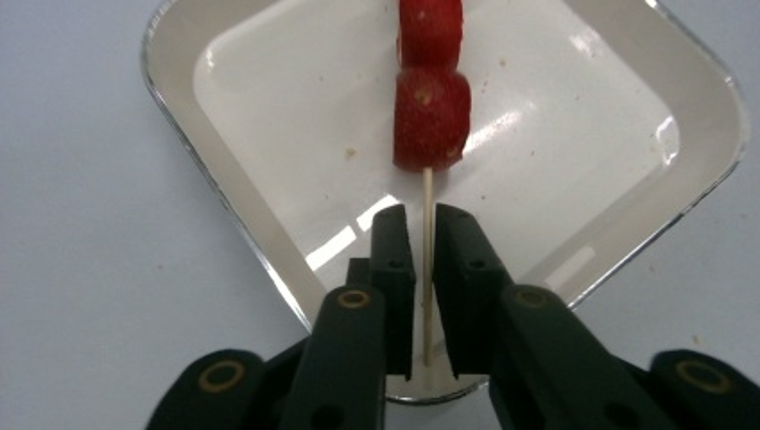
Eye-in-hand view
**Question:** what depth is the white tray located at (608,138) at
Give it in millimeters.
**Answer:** 134 mm

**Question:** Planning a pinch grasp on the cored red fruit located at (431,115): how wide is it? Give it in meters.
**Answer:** 0.018 m

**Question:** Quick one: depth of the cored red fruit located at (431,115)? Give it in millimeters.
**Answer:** 90 mm

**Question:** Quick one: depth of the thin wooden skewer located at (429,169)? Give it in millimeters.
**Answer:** 97 mm

